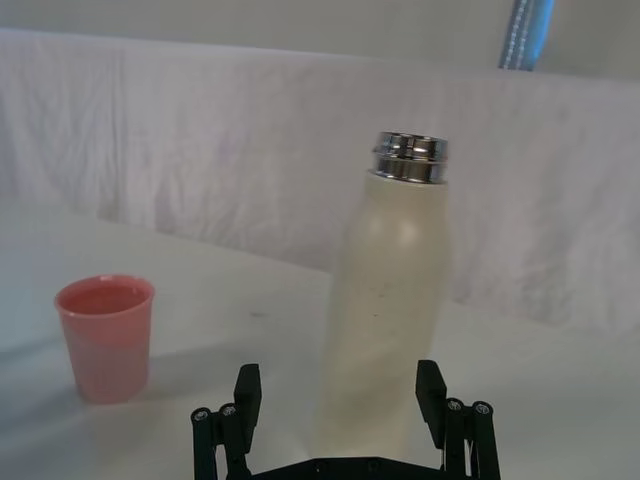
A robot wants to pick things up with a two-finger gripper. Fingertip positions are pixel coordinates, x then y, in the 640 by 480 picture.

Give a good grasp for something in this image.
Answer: [[40, 338], [169, 318]]

